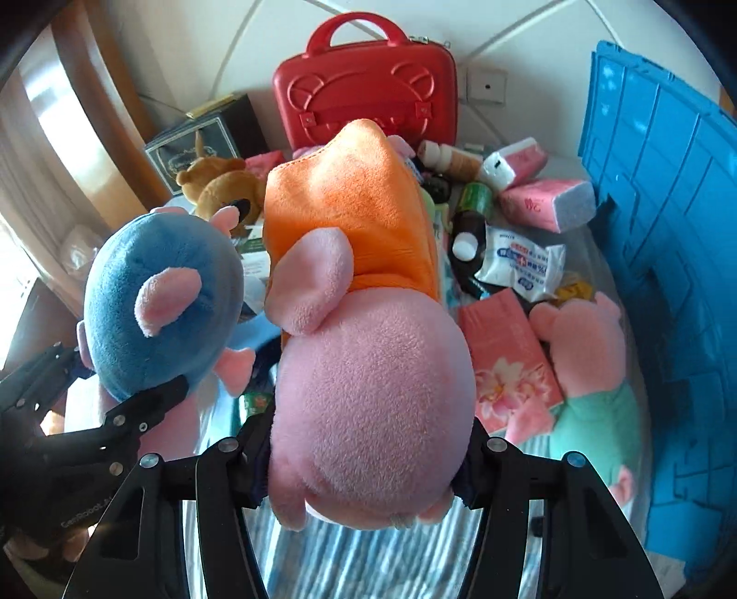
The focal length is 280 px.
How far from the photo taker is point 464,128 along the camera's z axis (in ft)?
1.572

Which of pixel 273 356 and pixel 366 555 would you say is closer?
pixel 366 555

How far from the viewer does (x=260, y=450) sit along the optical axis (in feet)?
0.259

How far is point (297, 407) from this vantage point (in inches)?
3.20

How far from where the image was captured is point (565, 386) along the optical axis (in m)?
0.180

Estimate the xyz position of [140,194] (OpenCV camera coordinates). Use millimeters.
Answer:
(-667, -352, 603)

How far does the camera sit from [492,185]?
0.354m

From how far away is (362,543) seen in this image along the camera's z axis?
198mm

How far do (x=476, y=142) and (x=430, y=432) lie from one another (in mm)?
627

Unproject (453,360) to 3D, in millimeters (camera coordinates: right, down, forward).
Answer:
(27, 15, 83)

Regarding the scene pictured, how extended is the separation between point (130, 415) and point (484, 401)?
0.759 ft

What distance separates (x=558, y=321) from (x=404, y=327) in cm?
18.9

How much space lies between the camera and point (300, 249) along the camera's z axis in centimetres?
10.0

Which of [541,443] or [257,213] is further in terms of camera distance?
[257,213]

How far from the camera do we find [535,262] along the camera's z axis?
0.267 metres

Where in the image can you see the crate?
[668,277]

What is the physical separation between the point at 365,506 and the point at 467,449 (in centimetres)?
3.7

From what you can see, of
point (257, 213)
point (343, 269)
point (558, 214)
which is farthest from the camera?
point (257, 213)
